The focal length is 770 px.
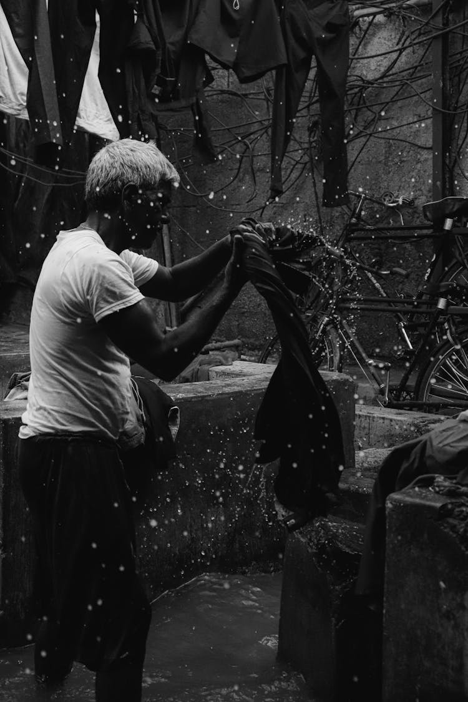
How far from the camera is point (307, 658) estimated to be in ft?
10.6

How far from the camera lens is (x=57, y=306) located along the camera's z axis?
8.35ft

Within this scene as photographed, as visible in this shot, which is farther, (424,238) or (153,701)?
(424,238)

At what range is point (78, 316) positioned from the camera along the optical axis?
2.53 metres

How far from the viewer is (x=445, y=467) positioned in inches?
106

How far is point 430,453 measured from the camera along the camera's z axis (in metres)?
2.76

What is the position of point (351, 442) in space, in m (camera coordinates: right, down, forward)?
(0.75, 0.58, 4.95)

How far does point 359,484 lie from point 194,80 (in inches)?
167

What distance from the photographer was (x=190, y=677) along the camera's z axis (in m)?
3.36

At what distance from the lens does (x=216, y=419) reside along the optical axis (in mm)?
4305

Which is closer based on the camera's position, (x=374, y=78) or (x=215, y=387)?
(x=215, y=387)

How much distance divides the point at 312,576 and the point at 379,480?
0.65 metres

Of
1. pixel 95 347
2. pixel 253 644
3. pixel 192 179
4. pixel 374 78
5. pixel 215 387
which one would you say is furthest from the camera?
pixel 192 179

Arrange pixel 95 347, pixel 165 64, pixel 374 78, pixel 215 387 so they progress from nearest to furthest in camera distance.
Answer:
1. pixel 95 347
2. pixel 215 387
3. pixel 165 64
4. pixel 374 78

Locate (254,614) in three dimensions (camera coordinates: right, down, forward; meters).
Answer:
(0.11, 1.38, 4.04)

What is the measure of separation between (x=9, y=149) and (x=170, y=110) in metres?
2.10

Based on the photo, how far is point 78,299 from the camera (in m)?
2.48

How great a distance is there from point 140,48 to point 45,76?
0.82 m

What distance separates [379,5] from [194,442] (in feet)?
19.4

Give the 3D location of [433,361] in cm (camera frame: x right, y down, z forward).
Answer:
(160, 8, 620)

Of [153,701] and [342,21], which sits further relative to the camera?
[342,21]

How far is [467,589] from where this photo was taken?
2.36 m

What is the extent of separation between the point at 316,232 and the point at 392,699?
685 cm
